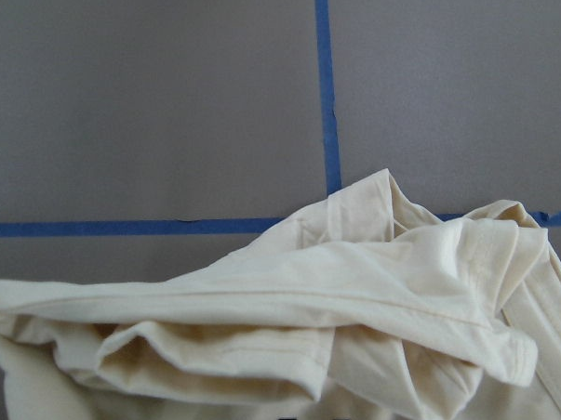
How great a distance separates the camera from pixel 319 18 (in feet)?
1.09

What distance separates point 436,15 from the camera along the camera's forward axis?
0.33m

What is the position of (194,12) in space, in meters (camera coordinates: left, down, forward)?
(0.068, -0.157, 0.341)

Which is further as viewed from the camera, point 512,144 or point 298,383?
point 512,144

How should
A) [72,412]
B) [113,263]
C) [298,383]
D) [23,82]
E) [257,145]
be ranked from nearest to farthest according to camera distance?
[298,383], [72,412], [113,263], [257,145], [23,82]

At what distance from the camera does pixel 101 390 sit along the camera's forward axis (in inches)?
8.30

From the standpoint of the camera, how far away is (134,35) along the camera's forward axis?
336mm

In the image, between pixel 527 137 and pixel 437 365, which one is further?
pixel 527 137

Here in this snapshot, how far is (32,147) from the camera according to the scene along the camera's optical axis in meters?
0.31

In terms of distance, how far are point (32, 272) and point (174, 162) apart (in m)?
0.12

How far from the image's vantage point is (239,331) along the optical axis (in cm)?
17.1

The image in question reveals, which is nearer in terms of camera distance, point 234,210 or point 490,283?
point 490,283

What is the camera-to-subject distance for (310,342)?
169 mm

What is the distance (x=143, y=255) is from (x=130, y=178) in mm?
56

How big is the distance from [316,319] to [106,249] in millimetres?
166

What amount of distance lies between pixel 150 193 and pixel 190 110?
6.9 centimetres

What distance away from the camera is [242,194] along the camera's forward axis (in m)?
0.28

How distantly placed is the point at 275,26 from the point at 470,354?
0.877ft

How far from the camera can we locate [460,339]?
0.570 ft

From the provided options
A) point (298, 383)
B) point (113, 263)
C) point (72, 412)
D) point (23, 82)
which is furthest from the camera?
point (23, 82)

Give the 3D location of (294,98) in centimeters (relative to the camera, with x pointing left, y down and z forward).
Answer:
(-1.0, -8.0, 30.9)

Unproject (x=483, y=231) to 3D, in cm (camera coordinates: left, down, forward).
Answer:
(-10.3, 1.1, 21.9)

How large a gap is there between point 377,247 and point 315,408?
88 mm
